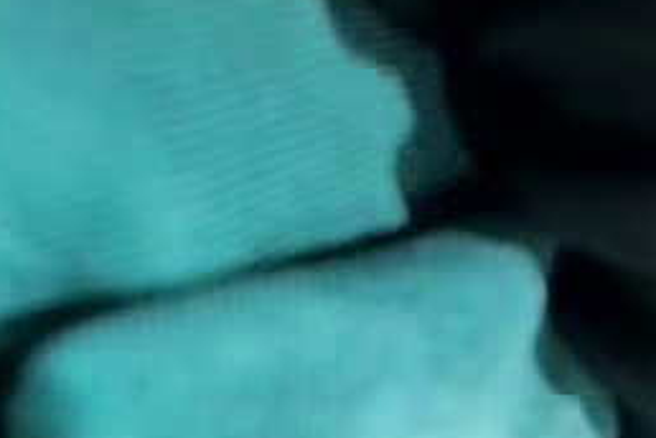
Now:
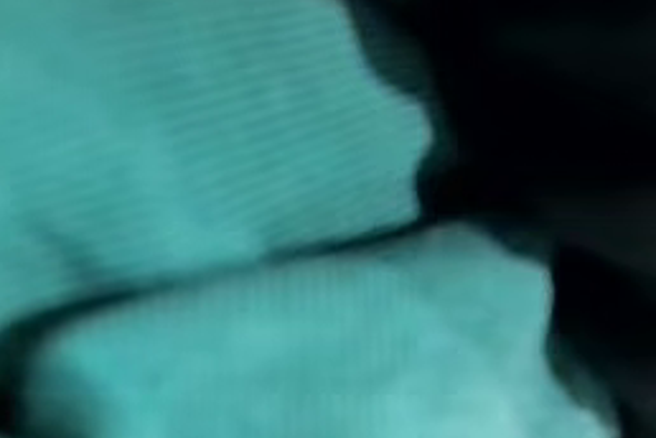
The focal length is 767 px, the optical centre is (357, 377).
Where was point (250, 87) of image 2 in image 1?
moved
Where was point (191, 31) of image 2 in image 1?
moved
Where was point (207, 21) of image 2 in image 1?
moved
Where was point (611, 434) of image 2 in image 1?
on the gripper
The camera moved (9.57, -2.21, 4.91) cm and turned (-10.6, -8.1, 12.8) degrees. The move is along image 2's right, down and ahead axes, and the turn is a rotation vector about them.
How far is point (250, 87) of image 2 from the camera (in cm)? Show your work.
Same point in image 1: it moved, so can't triangulate
Depth by eye ≈ 6.9 cm
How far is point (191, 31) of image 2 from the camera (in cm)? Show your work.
Same point in image 1: it moved, so can't triangulate
Depth by eye ≈ 6.6 cm
